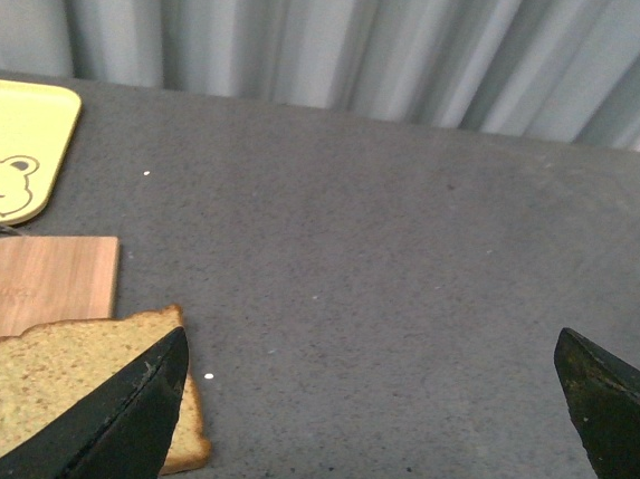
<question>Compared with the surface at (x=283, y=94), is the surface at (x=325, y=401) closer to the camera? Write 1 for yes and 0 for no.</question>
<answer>1</answer>
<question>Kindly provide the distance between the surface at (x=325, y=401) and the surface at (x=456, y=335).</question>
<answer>roughly 0.147 metres</answer>
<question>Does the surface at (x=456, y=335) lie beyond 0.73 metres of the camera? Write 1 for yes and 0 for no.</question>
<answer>0</answer>
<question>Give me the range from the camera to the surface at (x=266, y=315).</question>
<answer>0.383 metres.</answer>
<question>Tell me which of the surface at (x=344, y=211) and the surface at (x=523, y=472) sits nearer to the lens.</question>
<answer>Closer: the surface at (x=523, y=472)</answer>
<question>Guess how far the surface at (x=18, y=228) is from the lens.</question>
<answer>Estimated at 0.390 metres.</answer>
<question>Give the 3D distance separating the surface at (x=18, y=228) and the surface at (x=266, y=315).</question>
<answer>~0.230 metres</answer>
